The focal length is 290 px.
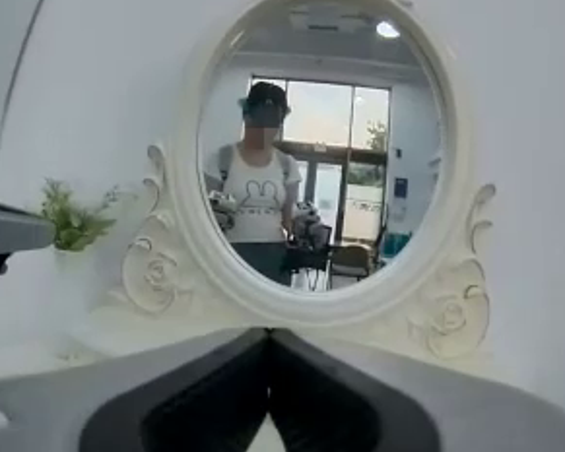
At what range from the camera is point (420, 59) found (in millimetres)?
485

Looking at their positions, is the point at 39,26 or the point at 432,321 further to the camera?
the point at 39,26

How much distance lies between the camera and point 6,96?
0.57 m

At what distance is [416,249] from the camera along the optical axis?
18.78 inches

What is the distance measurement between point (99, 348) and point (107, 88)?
0.51 meters

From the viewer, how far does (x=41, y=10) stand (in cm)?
56.0

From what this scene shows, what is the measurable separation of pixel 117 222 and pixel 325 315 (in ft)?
1.38

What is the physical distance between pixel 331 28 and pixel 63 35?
68.2 cm

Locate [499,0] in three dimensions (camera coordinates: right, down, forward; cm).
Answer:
(47.9, -46.4, 43.5)

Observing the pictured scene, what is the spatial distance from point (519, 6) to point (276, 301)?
798mm

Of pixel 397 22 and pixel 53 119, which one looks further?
pixel 53 119

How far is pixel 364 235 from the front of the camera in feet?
1.72

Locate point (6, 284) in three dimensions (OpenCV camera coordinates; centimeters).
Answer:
(-69.5, 17.3, 57.9)

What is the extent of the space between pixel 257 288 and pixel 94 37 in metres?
0.68

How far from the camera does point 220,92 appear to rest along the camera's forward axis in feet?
1.70

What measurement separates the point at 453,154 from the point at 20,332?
103.4cm

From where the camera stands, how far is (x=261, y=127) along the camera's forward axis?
52.9cm

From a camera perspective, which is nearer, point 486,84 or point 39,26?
point 486,84

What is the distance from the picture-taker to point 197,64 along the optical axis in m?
0.48

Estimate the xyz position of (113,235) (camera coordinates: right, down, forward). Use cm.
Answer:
(-33.0, 2.6, 52.8)

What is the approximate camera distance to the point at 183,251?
50.5cm
